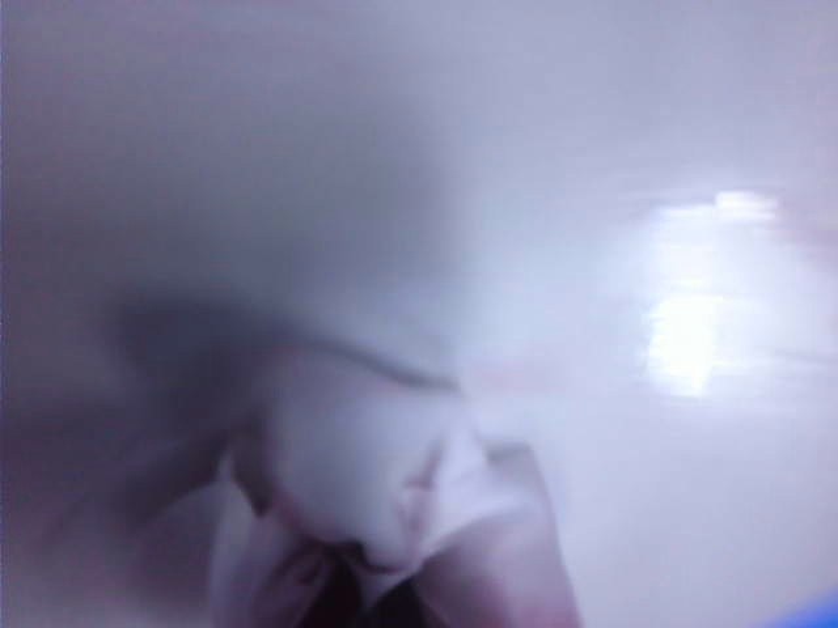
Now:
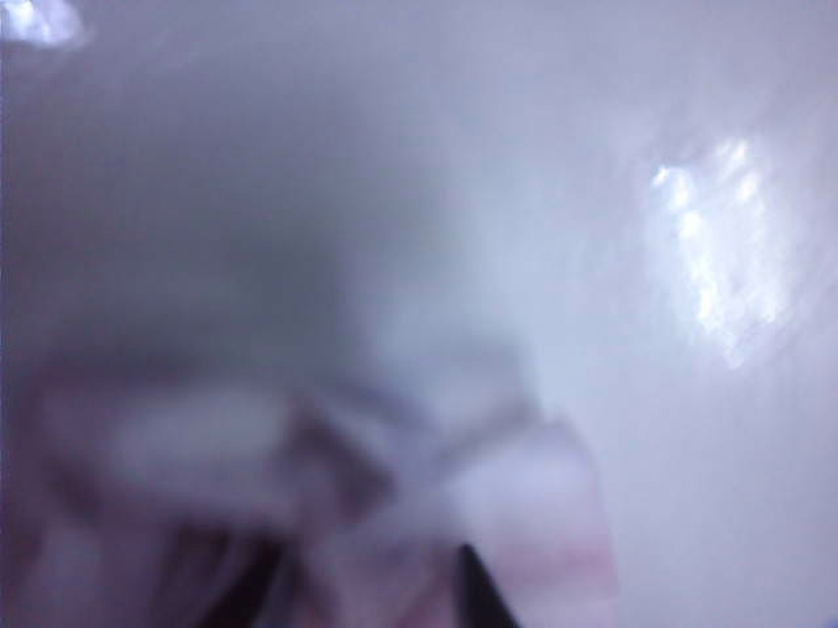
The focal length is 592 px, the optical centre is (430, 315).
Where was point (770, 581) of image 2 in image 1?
out of view
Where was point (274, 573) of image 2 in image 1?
on the gripper
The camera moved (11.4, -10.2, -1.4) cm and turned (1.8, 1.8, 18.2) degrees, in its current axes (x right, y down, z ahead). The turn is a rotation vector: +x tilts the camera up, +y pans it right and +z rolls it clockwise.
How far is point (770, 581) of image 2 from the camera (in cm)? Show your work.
Same point in image 1: out of view, so can't triangulate
Depth ≈ 17.5 cm
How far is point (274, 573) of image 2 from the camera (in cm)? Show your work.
Same point in image 1: it moves with the camera, so can't triangulate
Depth ≈ 8.7 cm
